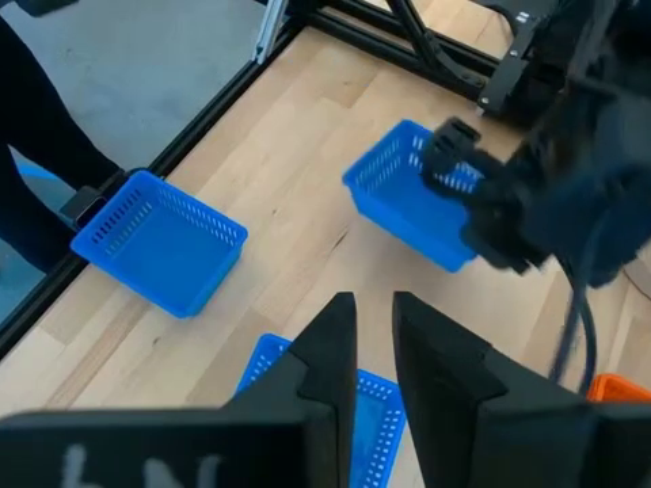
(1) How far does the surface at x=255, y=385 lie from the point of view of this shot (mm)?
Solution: Looks like 63 mm.
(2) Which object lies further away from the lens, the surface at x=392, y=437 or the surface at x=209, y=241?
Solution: The surface at x=209, y=241, I'd say.
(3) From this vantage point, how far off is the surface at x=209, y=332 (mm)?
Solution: Roughly 480 mm.
